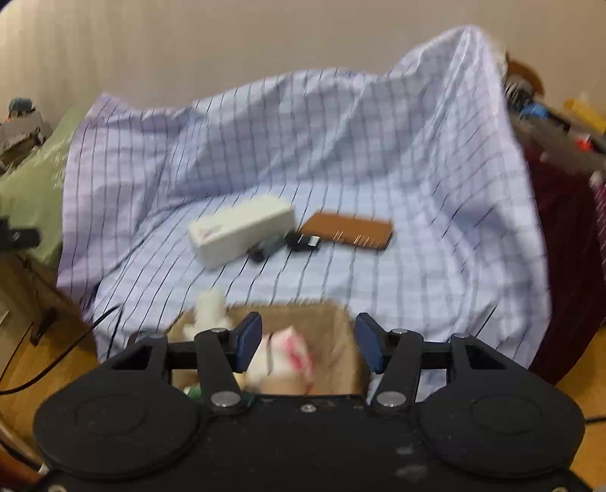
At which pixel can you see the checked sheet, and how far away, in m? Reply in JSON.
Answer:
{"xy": [436, 197], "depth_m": 0.506}

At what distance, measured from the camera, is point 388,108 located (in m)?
0.521

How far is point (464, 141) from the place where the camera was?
16.51 inches

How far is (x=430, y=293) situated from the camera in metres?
0.354

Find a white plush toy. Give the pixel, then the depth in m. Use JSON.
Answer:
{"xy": [210, 305], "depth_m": 0.332}

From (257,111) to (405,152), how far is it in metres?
0.342

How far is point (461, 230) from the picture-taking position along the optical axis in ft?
1.404

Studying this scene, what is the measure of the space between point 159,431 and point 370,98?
61.6 centimetres

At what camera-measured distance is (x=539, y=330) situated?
26.3 centimetres

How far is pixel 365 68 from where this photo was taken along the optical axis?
0.553m

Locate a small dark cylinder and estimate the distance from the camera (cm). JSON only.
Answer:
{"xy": [261, 252], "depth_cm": 44.0}

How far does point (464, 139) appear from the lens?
0.421 m

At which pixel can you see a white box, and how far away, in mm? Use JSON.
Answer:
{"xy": [241, 229], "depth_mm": 442}

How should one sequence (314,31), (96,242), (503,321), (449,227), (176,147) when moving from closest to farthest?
(503,321)
(449,227)
(96,242)
(314,31)
(176,147)

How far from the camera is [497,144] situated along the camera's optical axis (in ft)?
1.072

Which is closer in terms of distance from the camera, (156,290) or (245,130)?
(156,290)

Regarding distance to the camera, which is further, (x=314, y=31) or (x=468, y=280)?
(x=314, y=31)

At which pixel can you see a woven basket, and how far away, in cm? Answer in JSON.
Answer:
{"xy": [333, 322], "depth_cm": 33.3}

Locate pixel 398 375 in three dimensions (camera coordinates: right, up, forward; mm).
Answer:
(22, -32, 65)

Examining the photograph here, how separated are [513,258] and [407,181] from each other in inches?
12.06

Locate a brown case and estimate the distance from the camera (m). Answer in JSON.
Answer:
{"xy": [347, 235], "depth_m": 0.454}

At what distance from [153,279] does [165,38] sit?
60.3 centimetres

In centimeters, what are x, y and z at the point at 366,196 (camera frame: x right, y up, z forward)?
(11.9, 11.6, 59.5)
